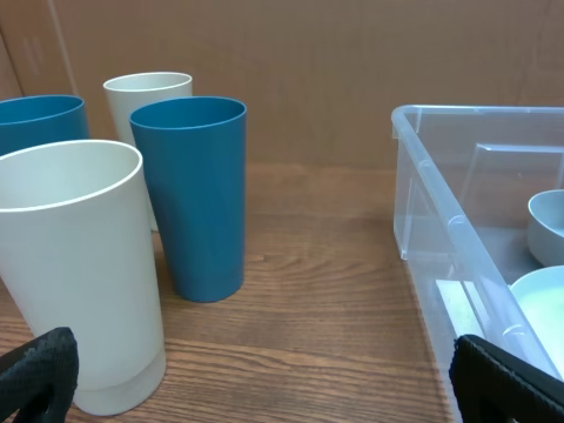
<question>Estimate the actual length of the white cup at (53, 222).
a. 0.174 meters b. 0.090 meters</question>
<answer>a</answer>
